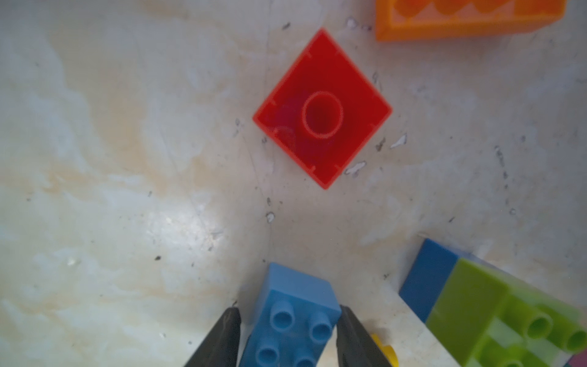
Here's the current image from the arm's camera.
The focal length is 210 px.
**Looking at this frame, should the TCP go left to align with the red brick at pixel x=323, y=112? (yes/no)**
No

**Which horizontal and vertical shift centers the end effector on the dark blue brick at pixel x=426, y=277 (centimetres)? Count left and up as positive.**
(-6.3, 1.3)

**Give the horizontal offset in the image from the fingertips to the light blue brick at pixel x=295, y=318. Answer in centimetres. Count left as positive.**
-0.2

**If I'm looking through this camera, how far away is the red brick at pixel x=323, y=112 (centimetres)?**
7.4

**How much should the claw move across and up or down to aim at the lime brick at pixel x=470, y=302 (centimetres)? Positive means left and up.**
(-6.9, 1.9)

